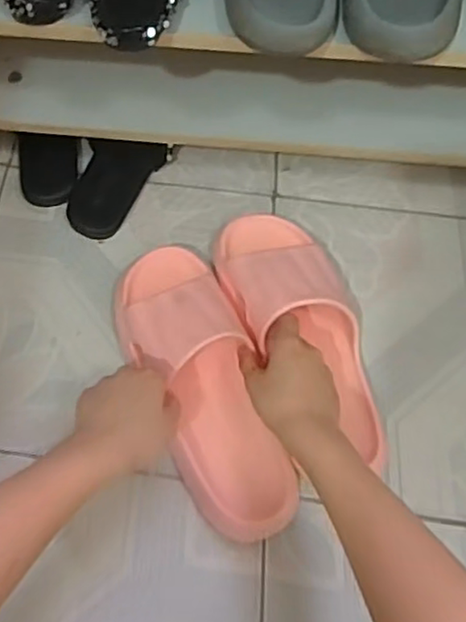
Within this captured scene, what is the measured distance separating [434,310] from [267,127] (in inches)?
9.90

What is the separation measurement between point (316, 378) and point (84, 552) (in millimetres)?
249

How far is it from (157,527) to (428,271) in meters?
0.377

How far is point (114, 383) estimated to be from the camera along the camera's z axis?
0.526 metres

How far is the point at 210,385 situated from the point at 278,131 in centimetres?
28.4

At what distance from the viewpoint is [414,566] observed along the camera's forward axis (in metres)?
0.383

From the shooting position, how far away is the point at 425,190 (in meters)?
0.763

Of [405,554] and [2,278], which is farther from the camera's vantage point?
[2,278]

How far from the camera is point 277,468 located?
60.5cm

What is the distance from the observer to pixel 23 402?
24.23 inches

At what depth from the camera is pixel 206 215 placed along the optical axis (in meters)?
0.705

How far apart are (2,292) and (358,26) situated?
42.1 centimetres

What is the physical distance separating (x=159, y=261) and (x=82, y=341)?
110mm

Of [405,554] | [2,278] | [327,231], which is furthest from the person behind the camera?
[327,231]

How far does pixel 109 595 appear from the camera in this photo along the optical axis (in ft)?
1.891

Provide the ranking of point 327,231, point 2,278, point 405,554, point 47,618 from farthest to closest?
point 327,231 > point 2,278 > point 47,618 > point 405,554

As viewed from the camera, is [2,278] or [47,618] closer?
[47,618]

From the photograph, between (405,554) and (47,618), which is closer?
(405,554)

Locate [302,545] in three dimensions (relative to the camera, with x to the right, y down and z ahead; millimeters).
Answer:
(51, 190, 608)

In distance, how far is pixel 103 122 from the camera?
2.105 ft

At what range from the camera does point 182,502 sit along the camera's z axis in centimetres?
60.2

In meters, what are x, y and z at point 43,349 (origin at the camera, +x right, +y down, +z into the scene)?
(-0.189, 0.037, 0.633)

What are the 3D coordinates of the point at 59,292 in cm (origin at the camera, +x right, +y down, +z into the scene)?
(-17.8, -1.9, 65.1)
